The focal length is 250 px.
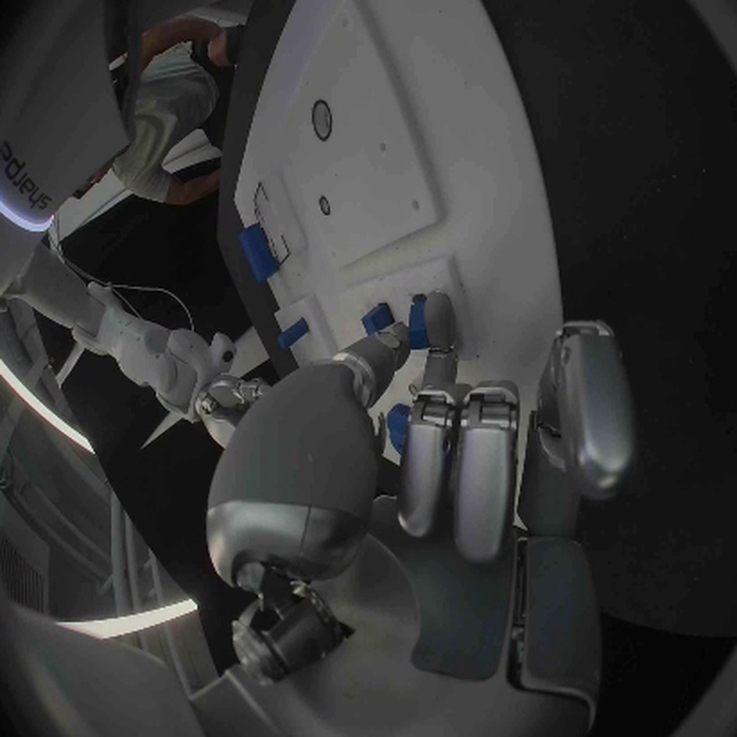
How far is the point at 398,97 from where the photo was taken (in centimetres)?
8.5

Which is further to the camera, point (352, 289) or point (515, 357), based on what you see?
point (352, 289)

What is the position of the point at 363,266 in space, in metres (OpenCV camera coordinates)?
(-0.005, -0.061, 0.174)

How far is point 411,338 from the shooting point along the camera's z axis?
0.434ft

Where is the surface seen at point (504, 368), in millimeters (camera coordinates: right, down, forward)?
(77, 0, 123)

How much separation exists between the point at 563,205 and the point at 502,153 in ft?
0.10

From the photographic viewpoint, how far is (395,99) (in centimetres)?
8.4

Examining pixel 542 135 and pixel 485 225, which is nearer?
pixel 542 135

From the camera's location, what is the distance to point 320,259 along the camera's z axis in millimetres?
215

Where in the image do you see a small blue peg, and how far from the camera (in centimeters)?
(418, 332), 13.0 centimeters

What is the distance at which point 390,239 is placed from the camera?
13.2cm

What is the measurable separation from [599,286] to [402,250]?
0.11m

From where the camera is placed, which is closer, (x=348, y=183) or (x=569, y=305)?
(x=569, y=305)

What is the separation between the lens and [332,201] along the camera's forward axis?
5.96 inches

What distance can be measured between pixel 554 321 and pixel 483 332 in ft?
0.14

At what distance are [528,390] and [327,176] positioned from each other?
167 millimetres

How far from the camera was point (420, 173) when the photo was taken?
97mm

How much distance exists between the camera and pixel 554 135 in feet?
0.19
